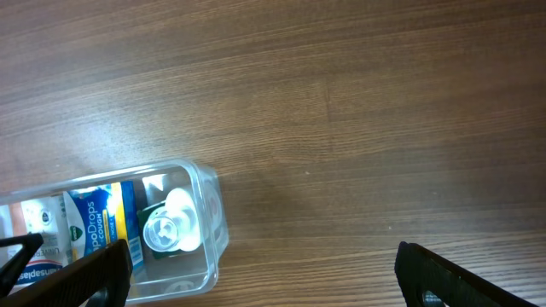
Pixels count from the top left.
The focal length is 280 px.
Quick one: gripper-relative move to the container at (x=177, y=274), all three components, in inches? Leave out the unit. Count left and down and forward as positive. (+4.9, +8.9, +7.6)
